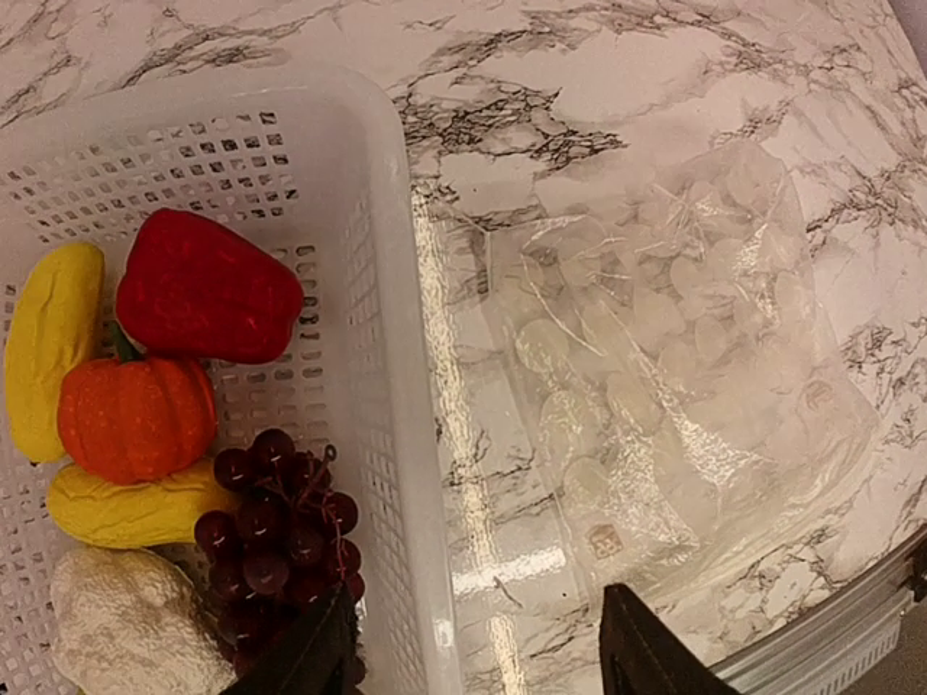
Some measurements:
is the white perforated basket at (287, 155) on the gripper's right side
nope

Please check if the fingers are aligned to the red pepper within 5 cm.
nope

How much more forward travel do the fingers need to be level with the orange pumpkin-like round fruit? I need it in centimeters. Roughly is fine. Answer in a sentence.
The orange pumpkin-like round fruit lies ahead of the gripper tips, along the gripper axis, by 7 cm.

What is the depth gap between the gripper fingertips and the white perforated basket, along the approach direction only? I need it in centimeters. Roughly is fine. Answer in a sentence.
The approach-axis offset between the TCP and the white perforated basket is 15 cm.

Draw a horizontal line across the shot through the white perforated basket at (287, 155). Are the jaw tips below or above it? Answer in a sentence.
The jaw tips appear below the white perforated basket at (287, 155) in the shot.

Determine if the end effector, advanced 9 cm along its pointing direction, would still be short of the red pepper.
yep

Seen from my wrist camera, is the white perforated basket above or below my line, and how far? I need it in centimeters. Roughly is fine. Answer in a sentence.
The vertical component of the white perforated basket's offset from the gripper axis, in the wrist image, is 9 cm up.

